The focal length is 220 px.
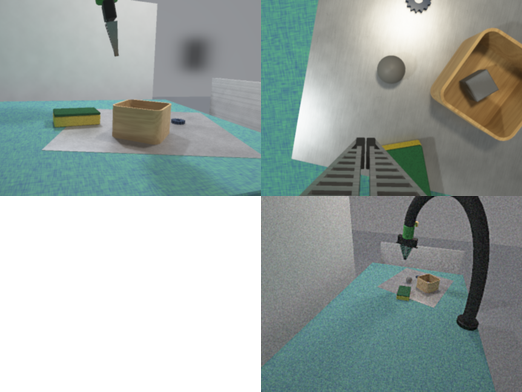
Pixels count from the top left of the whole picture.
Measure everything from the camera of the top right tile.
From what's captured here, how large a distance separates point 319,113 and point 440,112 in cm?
18.4

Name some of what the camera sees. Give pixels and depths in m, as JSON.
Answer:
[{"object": "ball", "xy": [391, 69], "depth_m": 0.293}, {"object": "block", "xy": [479, 85], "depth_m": 0.302}, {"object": "bin", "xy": [509, 73], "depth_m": 0.332}]

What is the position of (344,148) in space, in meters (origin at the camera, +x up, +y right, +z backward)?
(-0.079, -0.073, -0.343)

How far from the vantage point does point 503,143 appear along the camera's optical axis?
13.57 inches

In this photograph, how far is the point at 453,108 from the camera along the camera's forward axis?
273 millimetres

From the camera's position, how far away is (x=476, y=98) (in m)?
0.304

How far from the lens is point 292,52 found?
1.079 ft

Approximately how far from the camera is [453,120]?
34.1 cm

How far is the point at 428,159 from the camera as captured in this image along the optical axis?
34.6cm

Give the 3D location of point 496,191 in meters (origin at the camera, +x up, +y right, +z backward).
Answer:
(-0.140, 0.156, -0.352)

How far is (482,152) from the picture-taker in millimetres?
346

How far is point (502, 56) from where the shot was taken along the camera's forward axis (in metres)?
0.323
